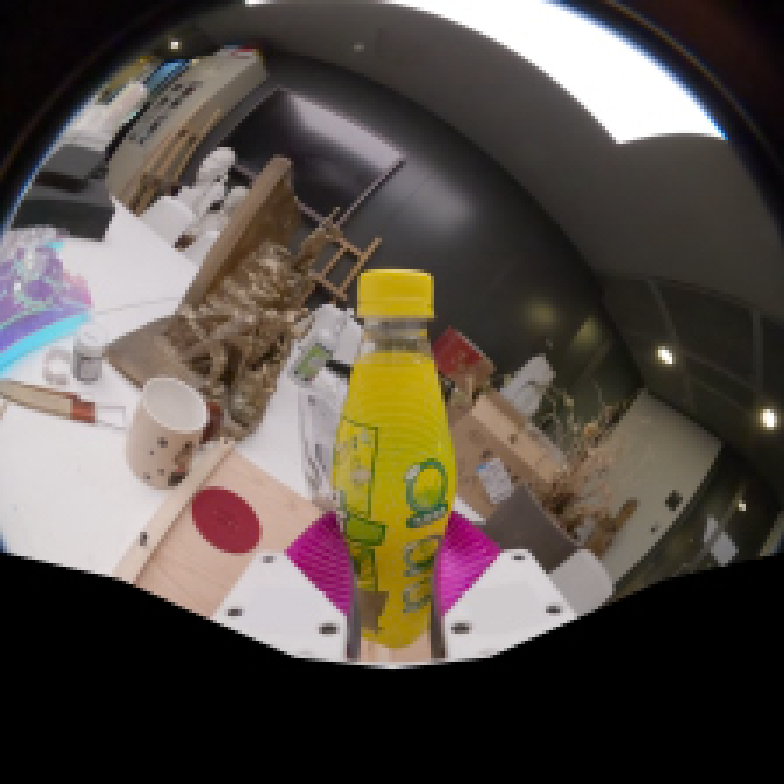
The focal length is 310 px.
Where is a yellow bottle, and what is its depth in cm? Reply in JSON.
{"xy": [397, 456], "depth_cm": 10.6}
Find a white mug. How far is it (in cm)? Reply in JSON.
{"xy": [166, 428], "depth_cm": 23.0}
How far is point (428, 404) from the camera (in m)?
0.11
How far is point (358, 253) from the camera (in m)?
2.17
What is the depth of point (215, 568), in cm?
23.3
